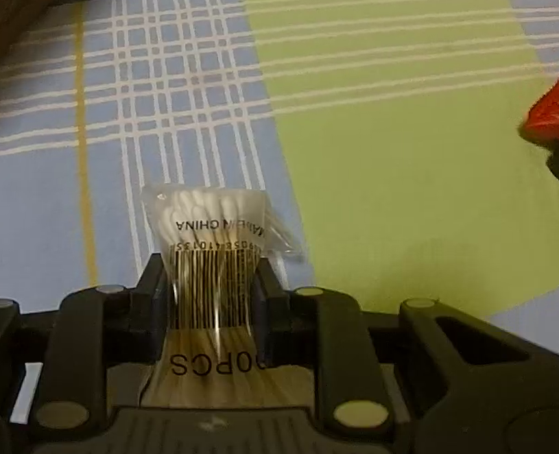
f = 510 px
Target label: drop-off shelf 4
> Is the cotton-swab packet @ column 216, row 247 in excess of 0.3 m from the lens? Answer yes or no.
no
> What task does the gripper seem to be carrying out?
The gripper seems to be grasping a clear packet of cotton swabs to pick it up or place it on the cloth.
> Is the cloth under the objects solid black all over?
No, the cloth has blue and green areas with white lines and a yellow stripe.
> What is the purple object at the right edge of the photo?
The object at the right edge is red rather than purple, and too little of it shows to say for sure what it is.
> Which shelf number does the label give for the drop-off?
The label gives shelf 4 for the drop-off.
